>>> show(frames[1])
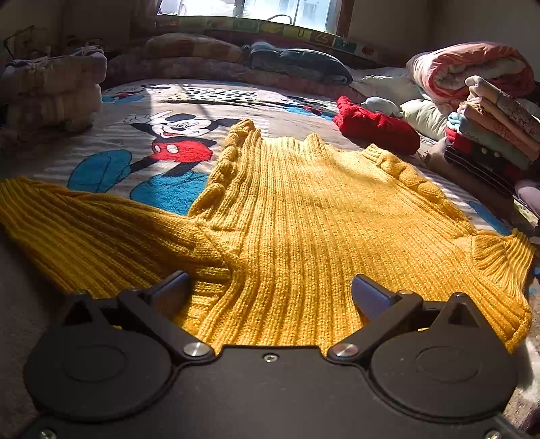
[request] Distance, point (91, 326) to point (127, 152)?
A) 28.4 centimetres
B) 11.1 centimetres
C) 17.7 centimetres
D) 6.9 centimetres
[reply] A) 28.4 centimetres
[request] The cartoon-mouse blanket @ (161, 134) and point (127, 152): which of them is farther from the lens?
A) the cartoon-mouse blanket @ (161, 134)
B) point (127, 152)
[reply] A) the cartoon-mouse blanket @ (161, 134)
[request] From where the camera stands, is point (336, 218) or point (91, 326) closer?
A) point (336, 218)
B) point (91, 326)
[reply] B) point (91, 326)
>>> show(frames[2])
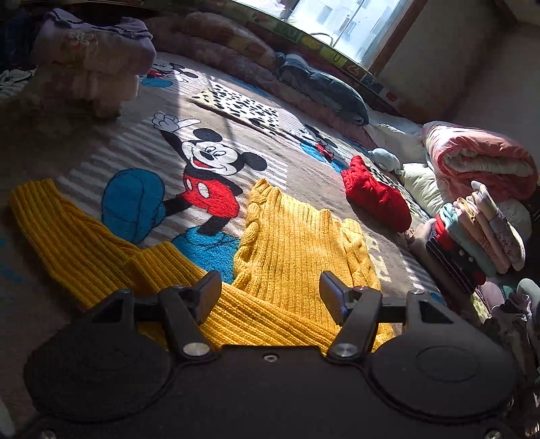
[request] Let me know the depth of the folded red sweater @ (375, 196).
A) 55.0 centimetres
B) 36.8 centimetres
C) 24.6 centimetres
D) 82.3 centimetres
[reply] A) 55.0 centimetres
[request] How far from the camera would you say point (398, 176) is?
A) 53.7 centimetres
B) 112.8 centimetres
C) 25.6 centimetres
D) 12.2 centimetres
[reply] B) 112.8 centimetres
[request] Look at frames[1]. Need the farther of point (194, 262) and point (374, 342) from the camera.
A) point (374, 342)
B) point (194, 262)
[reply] B) point (194, 262)
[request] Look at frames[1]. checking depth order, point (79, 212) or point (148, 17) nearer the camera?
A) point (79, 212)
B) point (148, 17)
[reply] A) point (79, 212)
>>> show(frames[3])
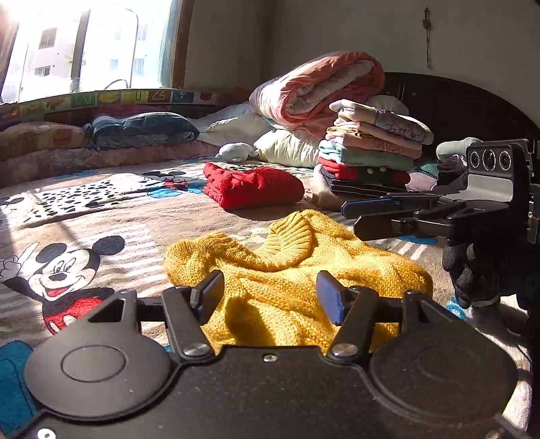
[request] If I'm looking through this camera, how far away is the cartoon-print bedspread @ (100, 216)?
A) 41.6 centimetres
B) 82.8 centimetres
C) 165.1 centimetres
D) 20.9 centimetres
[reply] A) 41.6 centimetres
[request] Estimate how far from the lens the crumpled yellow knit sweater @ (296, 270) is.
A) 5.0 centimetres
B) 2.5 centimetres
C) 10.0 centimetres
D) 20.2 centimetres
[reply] D) 20.2 centimetres
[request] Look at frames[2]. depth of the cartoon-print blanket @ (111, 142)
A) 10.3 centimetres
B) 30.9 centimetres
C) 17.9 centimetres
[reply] B) 30.9 centimetres
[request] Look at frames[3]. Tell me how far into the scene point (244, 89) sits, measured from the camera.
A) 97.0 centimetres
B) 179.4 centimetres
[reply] B) 179.4 centimetres
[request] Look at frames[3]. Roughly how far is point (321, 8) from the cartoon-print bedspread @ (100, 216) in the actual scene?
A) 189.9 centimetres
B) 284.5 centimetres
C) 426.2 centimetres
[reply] A) 189.9 centimetres
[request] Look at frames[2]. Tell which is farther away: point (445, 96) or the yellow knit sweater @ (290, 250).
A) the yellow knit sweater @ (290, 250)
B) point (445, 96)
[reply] B) point (445, 96)
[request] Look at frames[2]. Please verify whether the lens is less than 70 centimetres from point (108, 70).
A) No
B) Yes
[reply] B) Yes
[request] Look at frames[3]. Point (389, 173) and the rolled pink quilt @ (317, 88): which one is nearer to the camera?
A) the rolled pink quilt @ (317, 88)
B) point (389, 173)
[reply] B) point (389, 173)
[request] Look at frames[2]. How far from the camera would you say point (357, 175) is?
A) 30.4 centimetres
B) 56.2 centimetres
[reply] B) 56.2 centimetres
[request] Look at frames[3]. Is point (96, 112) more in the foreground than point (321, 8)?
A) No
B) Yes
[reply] B) Yes
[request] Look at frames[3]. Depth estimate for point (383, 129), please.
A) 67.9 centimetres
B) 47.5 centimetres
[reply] B) 47.5 centimetres
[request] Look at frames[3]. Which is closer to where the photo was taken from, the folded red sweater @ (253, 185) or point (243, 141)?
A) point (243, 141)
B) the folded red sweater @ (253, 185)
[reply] B) the folded red sweater @ (253, 185)
